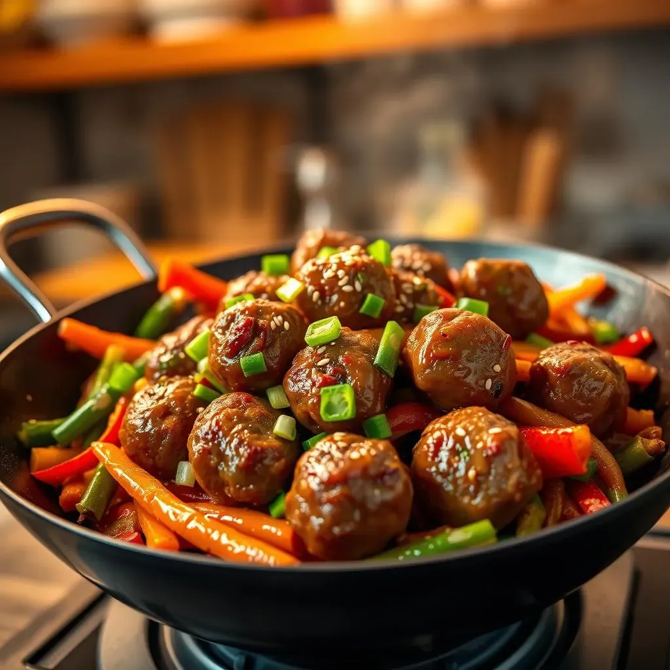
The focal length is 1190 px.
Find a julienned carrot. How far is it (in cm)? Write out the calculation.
Location: (187, 514)
Opposite edges: (92, 446), (289, 564)
Apparent size = √((289 − 92)² + (564 − 446)²) = 230 px
Physical size ≈ 7.2 cm
Depth = focal length × physical size ÷ apparent size = 1190 × 7.2 ÷ 230 = 37.3 cm
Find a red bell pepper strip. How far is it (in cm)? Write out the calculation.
Location: (559, 449)
Opposite edges: (526, 441), (589, 456)
Apparent size = √((589 − 526)² + (456 − 441)²) = 65 px
Physical size ≈ 2.0 cm
Depth = focal length × physical size ÷ apparent size = 1190 × 2.0 ÷ 65 = 36.6 cm
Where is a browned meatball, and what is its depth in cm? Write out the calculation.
Location: (474, 468)
Opposite edges: (413, 455), (540, 483)
Apparent size = √((540 − 413)² + (483 − 455)²) = 130 px
Physical size ≈ 3.9 cm
Depth = focal length × physical size ÷ apparent size = 1190 × 3.9 ÷ 130 = 35.7 cm
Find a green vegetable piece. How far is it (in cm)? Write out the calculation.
Location: (390, 347)
Opposite edges: (385, 371), (395, 321)
Apparent size = √((395 − 385)² + (371 − 321)²) = 51 px
Physical size ≈ 1.7 cm
Depth = focal length × physical size ÷ apparent size = 1190 × 1.7 ÷ 51 = 39.7 cm
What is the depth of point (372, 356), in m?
0.394
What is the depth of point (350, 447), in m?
0.353
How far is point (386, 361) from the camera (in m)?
0.393
